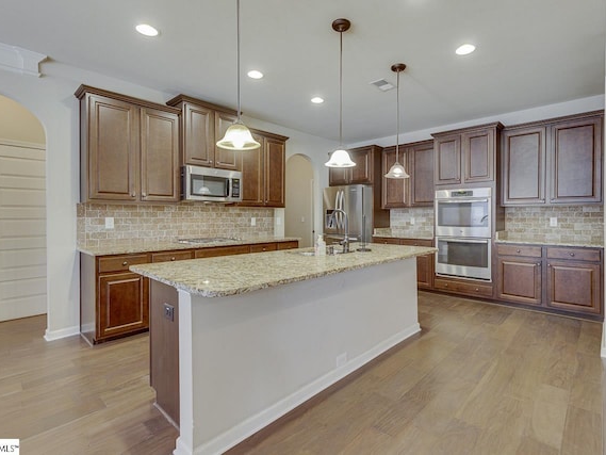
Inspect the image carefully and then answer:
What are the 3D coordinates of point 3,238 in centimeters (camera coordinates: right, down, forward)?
(-333, 12, 372)

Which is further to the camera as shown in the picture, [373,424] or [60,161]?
[60,161]

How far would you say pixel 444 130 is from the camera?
5.08m

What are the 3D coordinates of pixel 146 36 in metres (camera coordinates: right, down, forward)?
(-1.24, -1.51, 2.62)

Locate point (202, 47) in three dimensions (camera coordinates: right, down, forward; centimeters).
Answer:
(-84, -151, 277)

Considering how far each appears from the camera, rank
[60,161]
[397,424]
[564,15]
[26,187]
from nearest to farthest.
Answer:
[397,424] → [564,15] → [60,161] → [26,187]

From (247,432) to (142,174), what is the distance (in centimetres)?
267

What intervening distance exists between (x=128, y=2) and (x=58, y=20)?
68 centimetres

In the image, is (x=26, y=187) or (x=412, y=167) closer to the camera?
(x=26, y=187)

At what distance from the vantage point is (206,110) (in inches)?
150

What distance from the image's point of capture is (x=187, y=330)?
155 centimetres

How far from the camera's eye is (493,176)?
4.15m

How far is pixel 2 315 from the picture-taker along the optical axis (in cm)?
371

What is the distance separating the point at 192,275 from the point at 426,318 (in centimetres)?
295

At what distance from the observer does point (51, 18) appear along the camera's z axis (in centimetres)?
242

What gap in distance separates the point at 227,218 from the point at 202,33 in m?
2.43

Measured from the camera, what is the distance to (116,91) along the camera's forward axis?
11.4 feet

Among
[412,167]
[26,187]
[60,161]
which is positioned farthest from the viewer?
[412,167]

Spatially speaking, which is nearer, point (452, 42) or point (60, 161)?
point (452, 42)

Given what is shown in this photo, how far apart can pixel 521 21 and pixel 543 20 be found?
15 cm

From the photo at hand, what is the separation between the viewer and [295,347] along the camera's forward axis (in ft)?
6.64

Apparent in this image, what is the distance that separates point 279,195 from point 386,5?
2879 mm

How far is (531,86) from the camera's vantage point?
3521 mm
